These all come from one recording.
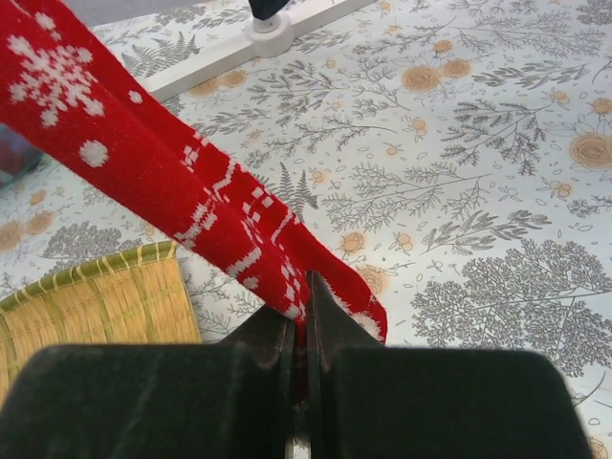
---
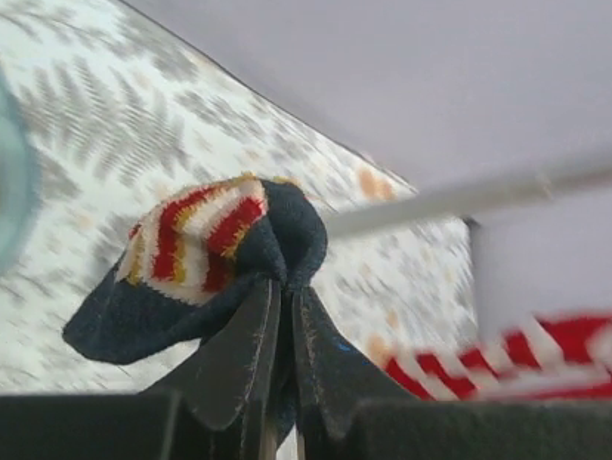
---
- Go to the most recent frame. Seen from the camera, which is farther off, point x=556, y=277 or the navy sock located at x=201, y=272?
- point x=556, y=277
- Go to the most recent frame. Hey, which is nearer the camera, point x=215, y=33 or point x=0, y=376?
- point x=0, y=376
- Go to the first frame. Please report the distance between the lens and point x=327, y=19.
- approx. 0.474 metres
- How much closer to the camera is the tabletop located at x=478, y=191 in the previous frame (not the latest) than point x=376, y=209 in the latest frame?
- 0.128 metres
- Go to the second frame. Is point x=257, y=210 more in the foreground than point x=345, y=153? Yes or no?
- yes
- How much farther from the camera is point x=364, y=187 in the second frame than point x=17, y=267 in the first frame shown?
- 0.299 metres
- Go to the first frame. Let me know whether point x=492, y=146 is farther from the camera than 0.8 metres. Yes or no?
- no
